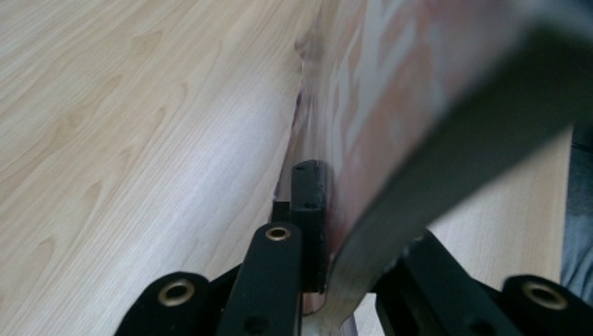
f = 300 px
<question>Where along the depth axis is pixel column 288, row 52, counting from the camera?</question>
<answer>Pixel column 288, row 52 sits about 319 millimetres away.</answer>
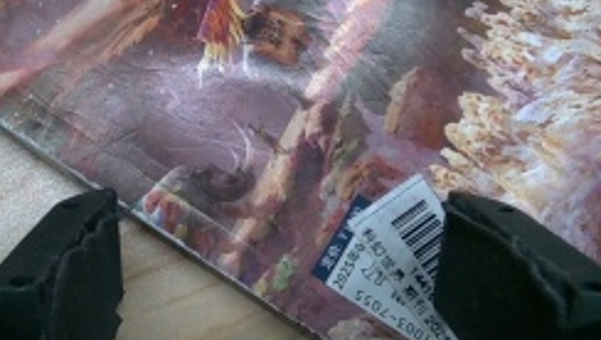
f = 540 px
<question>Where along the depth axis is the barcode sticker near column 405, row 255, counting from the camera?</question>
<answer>The barcode sticker near column 405, row 255 sits about 112 millimetres away.</answer>
